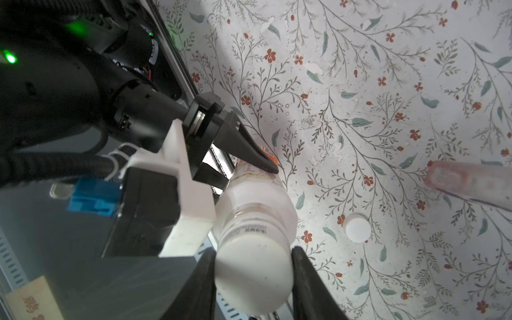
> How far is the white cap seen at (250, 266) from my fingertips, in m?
0.01
